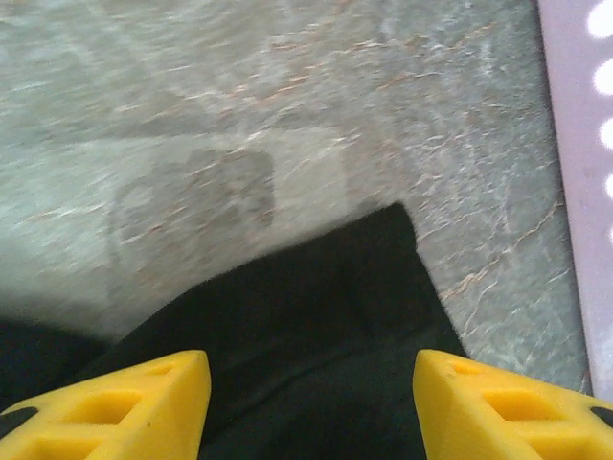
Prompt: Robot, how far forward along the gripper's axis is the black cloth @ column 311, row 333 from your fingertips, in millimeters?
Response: 14 millimeters forward.

